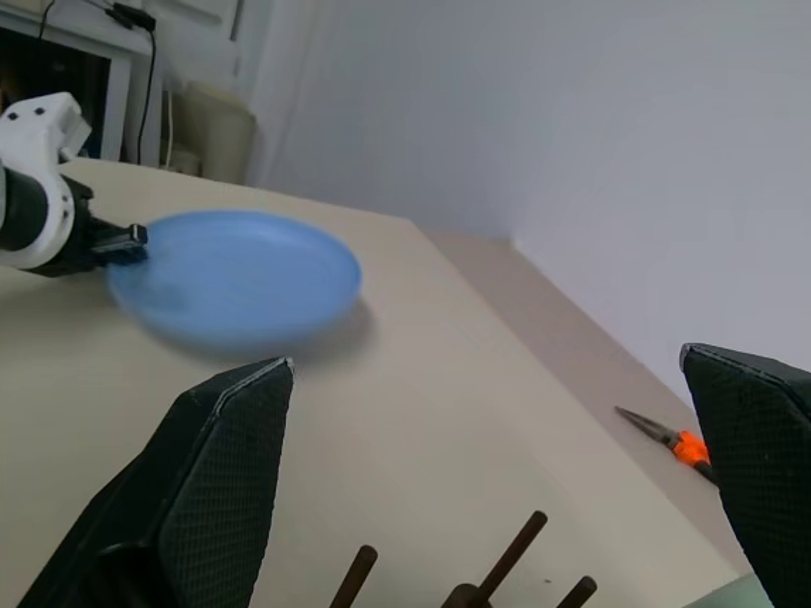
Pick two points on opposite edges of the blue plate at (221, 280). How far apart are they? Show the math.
True size ≈ 19.8 cm
Endpoints: (108, 272), (357, 291)
Apparent size = √((357 − 108)² + (291 − 272)²) = 250 px
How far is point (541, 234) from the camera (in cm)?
83.3
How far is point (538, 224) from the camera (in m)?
0.835
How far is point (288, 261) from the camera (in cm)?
53.6
